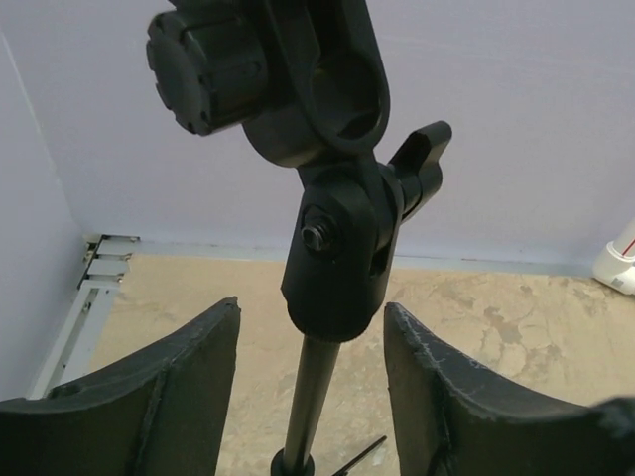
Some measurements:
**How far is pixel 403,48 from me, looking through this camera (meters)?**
Somewhere near 0.351 m.

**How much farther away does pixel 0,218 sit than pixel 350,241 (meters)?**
0.262 m.

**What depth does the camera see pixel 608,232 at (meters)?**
About 0.489 m from the camera.

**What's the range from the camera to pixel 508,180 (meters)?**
The depth is 0.445 m.

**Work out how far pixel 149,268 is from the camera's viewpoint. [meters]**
Depth: 0.455 m.

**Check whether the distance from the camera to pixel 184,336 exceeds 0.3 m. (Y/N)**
N

